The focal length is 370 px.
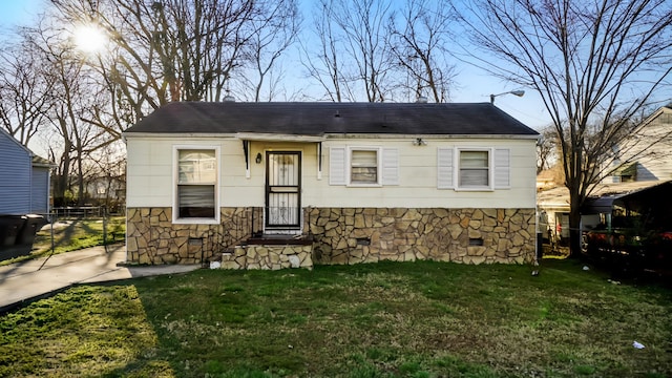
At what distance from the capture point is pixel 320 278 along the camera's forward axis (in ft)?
24.1

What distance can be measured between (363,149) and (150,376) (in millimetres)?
6879

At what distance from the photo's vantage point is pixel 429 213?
9.31 metres

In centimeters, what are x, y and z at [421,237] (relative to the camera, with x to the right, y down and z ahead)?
(215, 123, 928)

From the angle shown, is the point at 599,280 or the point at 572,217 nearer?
the point at 599,280

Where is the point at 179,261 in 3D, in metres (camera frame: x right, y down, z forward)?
(-3.78, 1.76, 8.89)

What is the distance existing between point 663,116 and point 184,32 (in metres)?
21.8

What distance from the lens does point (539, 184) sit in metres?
26.8

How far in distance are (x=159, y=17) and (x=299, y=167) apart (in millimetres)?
12725

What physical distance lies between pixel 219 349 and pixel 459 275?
216 inches

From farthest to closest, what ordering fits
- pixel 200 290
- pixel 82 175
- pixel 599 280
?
pixel 82 175, pixel 599 280, pixel 200 290

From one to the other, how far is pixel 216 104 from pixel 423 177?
6450 millimetres

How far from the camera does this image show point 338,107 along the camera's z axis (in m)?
11.1

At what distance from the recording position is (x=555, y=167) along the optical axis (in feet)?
94.8

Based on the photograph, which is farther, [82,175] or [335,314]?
[82,175]

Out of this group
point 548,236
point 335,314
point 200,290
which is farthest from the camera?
point 548,236

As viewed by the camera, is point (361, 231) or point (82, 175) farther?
point (82, 175)

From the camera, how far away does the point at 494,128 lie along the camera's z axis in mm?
9578

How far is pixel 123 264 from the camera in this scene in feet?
28.5

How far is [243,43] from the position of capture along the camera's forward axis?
18500 millimetres

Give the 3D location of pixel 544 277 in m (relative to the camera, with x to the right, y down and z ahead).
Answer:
(4.56, 1.94, 8.09)

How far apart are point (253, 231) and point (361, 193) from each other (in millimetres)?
2823

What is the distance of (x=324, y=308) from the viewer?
5625 mm
